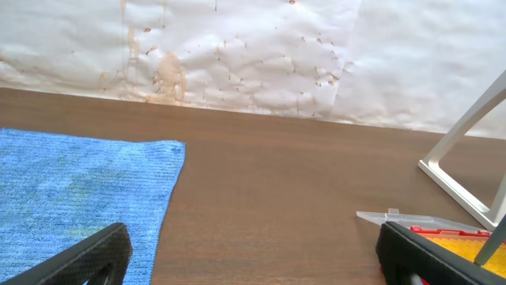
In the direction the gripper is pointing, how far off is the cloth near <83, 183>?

Around 19.5 centimeters to go.

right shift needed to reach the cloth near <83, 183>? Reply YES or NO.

NO

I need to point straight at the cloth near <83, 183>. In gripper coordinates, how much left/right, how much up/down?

The gripper should go 23.2 centimeters left and 12.5 centimeters down.

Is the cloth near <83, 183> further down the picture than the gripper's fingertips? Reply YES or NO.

NO.

